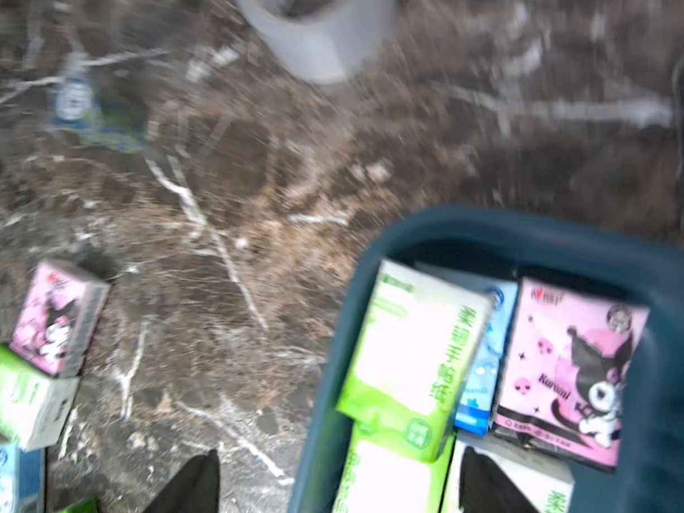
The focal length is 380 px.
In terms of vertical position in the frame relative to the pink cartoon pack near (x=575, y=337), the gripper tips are further down.
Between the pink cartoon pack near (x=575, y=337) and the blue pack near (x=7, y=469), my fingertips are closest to the pink cartoon pack.
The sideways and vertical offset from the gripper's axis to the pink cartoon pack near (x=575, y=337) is 112 mm right and 23 mm down.
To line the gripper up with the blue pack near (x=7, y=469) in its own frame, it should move 250 mm left and 175 mm down.
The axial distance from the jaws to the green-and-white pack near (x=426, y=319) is 78 mm.
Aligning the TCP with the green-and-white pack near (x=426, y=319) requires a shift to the right.
